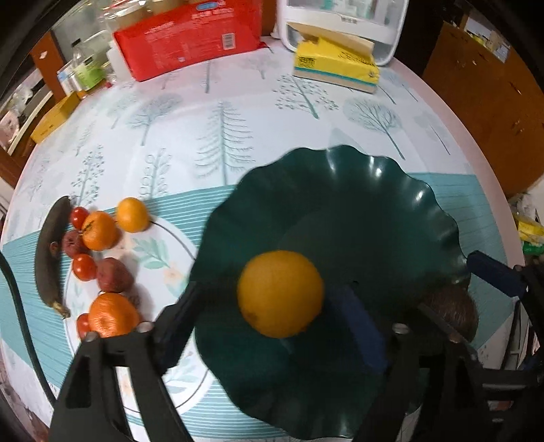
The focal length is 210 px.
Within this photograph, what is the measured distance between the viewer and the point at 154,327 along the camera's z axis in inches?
2.76

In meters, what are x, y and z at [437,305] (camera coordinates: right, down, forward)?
(0.112, 0.050, 0.100)

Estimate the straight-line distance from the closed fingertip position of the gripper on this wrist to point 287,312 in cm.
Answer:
3.1

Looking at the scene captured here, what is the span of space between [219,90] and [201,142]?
0.12 m

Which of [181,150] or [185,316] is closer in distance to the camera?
[185,316]

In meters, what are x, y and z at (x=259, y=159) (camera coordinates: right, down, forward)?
(-0.011, -0.070, 0.200)

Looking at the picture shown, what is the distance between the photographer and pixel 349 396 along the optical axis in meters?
0.11

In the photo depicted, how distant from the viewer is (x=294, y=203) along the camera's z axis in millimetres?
169

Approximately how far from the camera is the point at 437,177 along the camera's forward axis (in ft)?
0.65

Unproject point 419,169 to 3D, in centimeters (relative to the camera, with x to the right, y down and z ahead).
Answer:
(18.2, -7.5, 20.1)

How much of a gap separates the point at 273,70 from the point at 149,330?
0.38 meters

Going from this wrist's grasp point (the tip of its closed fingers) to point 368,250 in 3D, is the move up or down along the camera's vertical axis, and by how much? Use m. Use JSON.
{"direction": "up", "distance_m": 0.019}

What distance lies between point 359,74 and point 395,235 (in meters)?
0.25

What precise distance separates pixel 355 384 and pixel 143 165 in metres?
0.30

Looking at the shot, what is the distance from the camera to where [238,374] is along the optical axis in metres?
0.11

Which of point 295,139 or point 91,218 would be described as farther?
point 295,139

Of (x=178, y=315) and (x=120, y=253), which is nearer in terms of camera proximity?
(x=178, y=315)

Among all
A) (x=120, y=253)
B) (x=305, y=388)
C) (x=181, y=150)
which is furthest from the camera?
(x=181, y=150)

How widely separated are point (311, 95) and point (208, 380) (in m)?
0.35

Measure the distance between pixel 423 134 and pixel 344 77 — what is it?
14.9 centimetres

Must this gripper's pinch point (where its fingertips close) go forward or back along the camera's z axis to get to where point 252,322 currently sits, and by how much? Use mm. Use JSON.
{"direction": "back", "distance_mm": 23}

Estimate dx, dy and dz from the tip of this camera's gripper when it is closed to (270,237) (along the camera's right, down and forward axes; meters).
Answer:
(0.000, -0.030, 0.031)

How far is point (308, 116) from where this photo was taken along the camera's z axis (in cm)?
22.7

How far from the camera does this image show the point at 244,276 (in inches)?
4.59

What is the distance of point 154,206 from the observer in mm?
181

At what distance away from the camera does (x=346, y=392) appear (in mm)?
113

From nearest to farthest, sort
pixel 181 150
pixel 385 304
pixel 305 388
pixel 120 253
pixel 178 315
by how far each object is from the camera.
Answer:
1. pixel 178 315
2. pixel 305 388
3. pixel 385 304
4. pixel 120 253
5. pixel 181 150
